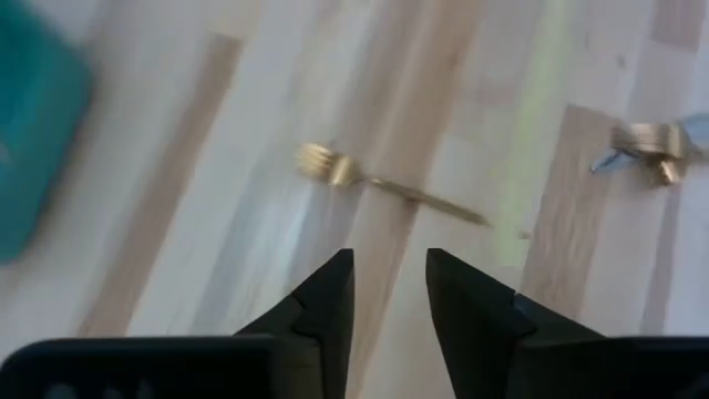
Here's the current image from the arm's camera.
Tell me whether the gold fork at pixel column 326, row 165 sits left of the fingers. Yes
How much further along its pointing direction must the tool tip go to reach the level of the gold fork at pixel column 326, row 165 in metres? Roughly 0.174 meters.
